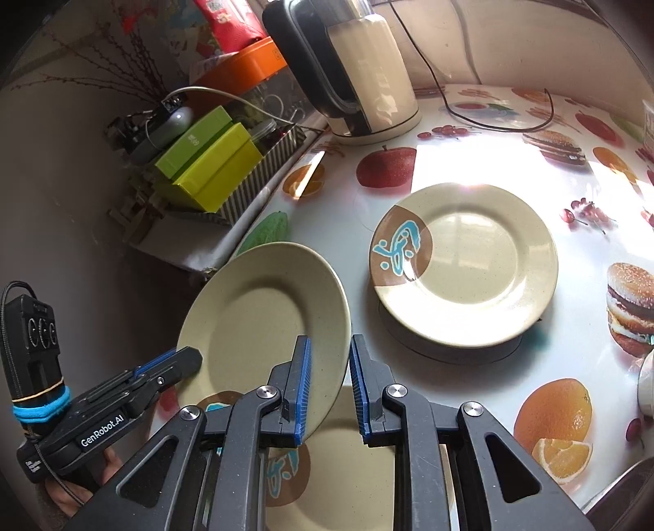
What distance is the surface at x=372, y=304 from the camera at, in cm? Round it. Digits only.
19
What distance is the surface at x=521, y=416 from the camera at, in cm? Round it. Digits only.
10
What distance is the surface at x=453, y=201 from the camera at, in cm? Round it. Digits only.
19
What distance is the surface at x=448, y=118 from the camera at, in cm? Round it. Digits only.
28
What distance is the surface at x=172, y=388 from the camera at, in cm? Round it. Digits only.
25
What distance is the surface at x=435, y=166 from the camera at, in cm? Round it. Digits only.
24
